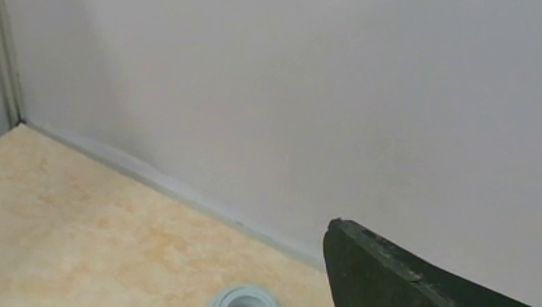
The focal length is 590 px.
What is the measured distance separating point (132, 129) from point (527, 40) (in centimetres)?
64.6

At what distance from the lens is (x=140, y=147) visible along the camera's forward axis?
106.1 centimetres

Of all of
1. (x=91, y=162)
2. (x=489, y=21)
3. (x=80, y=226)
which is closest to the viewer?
(x=489, y=21)

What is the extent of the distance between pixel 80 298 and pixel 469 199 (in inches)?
21.71

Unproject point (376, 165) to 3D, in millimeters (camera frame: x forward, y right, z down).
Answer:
(836, 139, 16)

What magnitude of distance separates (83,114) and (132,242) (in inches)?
11.84

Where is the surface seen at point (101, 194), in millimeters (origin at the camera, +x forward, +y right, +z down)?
(1010, -301, 74)

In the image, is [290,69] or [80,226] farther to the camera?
[80,226]

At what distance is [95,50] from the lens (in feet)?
3.235

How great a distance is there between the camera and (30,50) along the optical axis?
42.11 inches

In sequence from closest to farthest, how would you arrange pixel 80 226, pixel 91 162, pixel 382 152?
pixel 382 152 < pixel 80 226 < pixel 91 162

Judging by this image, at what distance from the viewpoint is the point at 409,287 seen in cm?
10.4

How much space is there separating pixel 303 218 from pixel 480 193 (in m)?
0.271

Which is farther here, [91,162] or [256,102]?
[91,162]

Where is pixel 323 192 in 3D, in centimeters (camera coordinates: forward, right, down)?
(90.5, 7.5, 5.8)

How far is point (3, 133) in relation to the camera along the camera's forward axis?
1.175m

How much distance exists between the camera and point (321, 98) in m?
0.823

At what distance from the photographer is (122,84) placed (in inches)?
39.24

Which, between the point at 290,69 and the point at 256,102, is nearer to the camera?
the point at 290,69

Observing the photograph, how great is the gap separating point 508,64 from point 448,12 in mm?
85

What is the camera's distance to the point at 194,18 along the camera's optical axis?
855 mm

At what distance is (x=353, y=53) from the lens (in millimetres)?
768

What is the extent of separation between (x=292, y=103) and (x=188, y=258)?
29.5cm
